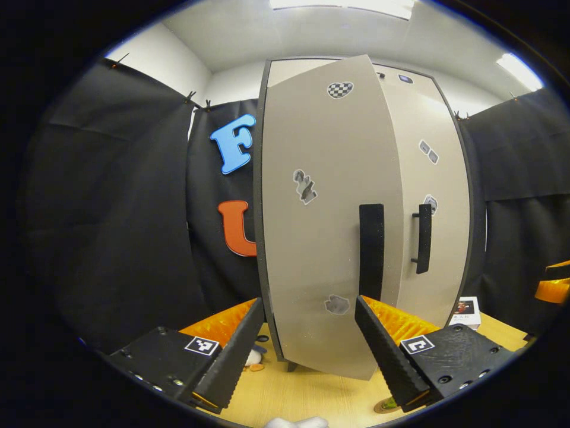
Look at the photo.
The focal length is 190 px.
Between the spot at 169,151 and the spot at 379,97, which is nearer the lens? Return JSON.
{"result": "spot at 379,97"}

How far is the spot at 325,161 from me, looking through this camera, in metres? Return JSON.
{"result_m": 0.278}

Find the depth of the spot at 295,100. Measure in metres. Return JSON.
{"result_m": 0.310}

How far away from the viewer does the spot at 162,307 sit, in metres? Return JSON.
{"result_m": 0.640}

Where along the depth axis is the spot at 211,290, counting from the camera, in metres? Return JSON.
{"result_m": 0.960}

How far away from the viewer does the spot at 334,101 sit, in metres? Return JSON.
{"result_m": 0.259}

